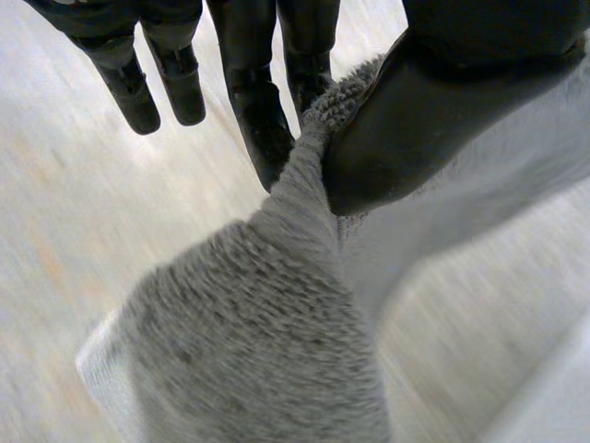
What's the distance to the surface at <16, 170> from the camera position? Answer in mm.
Looks like 543 mm.
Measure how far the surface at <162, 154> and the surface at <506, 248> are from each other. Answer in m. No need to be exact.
Roughly 0.67 m.
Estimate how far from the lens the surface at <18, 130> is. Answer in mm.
562 mm, roughly.
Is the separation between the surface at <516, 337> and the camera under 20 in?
No
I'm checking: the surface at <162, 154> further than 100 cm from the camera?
No
